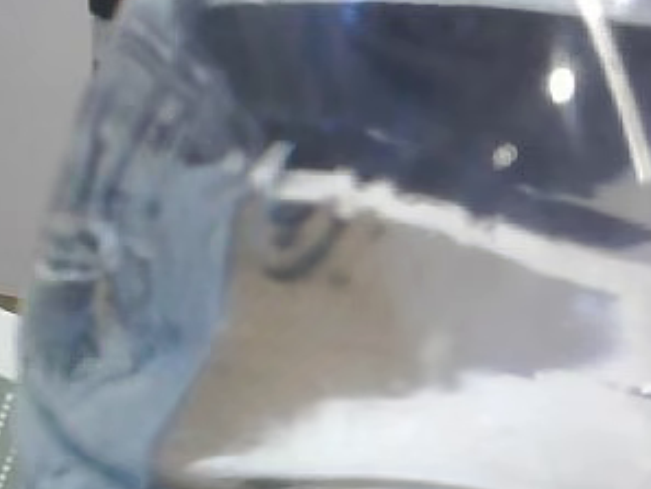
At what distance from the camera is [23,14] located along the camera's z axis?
1.81 metres

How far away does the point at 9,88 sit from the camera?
73.52 inches

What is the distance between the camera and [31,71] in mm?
1852

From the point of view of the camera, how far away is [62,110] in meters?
1.88

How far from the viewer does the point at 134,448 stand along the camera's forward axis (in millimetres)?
70

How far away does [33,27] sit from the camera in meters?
1.82

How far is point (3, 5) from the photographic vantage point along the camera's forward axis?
71.13 inches
